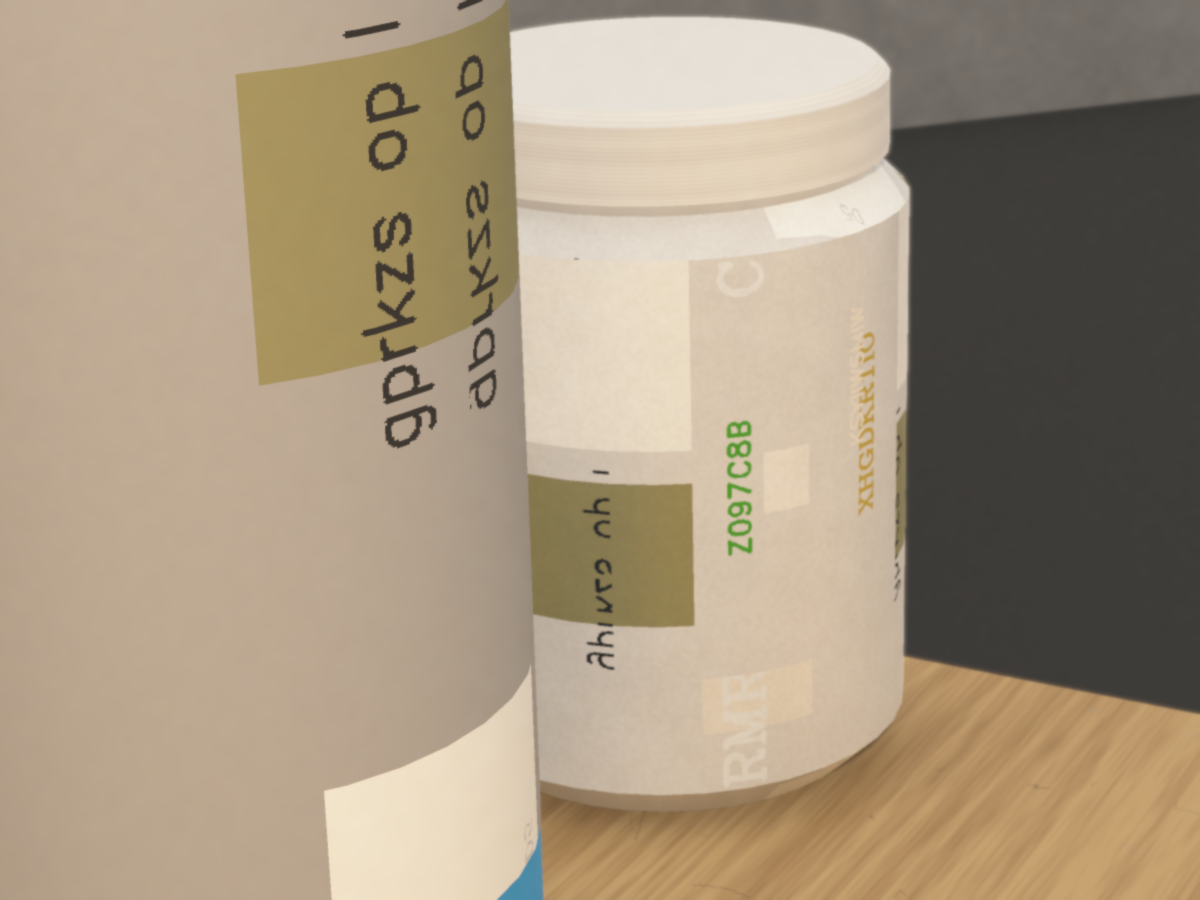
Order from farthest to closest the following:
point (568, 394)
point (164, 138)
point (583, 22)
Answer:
1. point (583, 22)
2. point (568, 394)
3. point (164, 138)

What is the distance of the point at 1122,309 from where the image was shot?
3.191 metres

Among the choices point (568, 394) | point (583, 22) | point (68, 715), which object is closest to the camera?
point (68, 715)

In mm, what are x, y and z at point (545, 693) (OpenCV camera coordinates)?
(-8, 36, 397)

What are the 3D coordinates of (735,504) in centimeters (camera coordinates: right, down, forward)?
(1.9, 0.8, 38.3)

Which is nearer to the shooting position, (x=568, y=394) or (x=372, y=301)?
(x=372, y=301)

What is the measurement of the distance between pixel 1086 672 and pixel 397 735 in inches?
79.52

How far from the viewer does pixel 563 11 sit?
3.832 meters

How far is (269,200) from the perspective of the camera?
257 mm

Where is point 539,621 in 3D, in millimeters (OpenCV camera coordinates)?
(-9, 25, 393)

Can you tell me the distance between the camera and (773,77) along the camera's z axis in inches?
15.12

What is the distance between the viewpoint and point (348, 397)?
0.878ft

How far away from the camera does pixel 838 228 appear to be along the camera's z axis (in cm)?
37.8

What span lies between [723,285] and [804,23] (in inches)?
143.95

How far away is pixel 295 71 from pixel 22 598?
0.061 m

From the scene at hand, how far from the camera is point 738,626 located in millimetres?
389

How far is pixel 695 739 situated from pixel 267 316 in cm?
15.2

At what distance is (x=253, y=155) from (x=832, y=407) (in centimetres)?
14.8

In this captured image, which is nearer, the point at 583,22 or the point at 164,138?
the point at 164,138

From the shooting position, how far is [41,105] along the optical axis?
25.1 cm

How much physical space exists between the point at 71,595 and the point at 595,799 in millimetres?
150

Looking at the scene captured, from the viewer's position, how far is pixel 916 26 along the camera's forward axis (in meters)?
4.029
